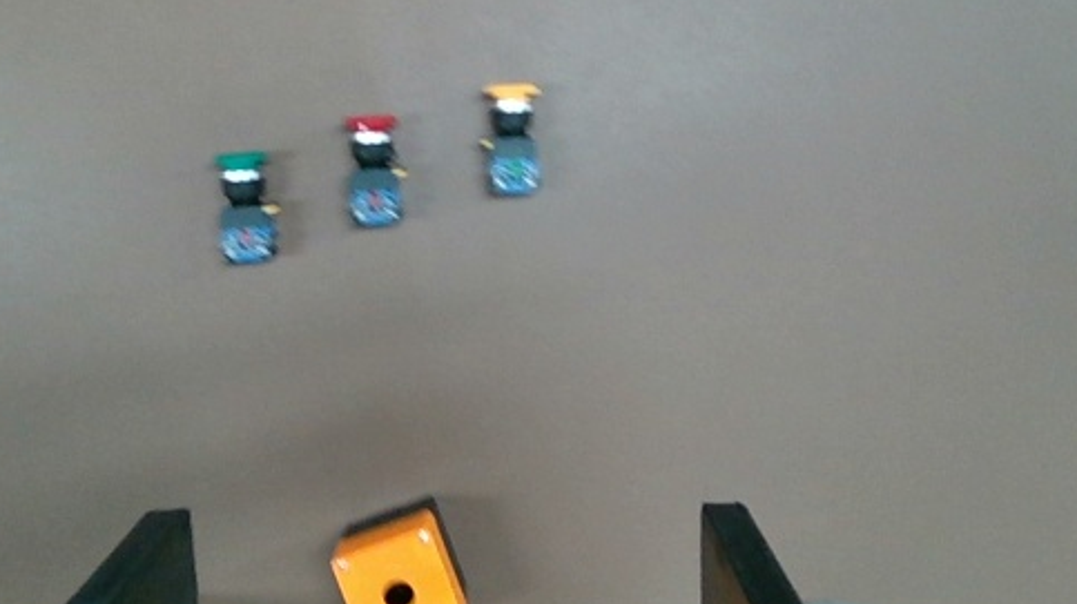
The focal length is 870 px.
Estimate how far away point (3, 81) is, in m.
0.626
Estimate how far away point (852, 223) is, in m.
0.647
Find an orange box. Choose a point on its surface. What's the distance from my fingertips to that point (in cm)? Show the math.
Where the fingertips would meet: at (448, 522), depth ≈ 16.4 cm
Orange box: at (393, 562), depth ≈ 58.8 cm
Ahead = object depth − fingertip depth = 58.8 − 16.4 = 42.4 cm
Right of the fingertips ≈ -6.5 cm
Down from the fingertips ≈ 18.3 cm
Distance = √(ahead² + right² + down²) = √(42.4² + (-6.5)² + 18.3²) = 46.6 cm
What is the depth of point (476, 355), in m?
0.645
